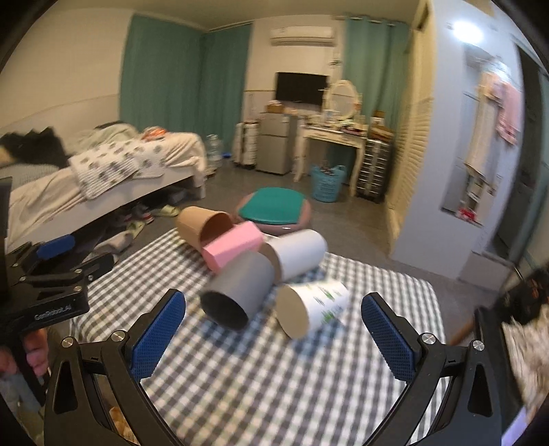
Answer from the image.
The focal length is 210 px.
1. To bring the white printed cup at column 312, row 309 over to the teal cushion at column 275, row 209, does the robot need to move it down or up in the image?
up
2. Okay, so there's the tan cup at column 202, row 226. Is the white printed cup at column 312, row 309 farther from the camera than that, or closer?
closer
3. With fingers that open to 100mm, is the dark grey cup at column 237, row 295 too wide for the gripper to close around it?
No.
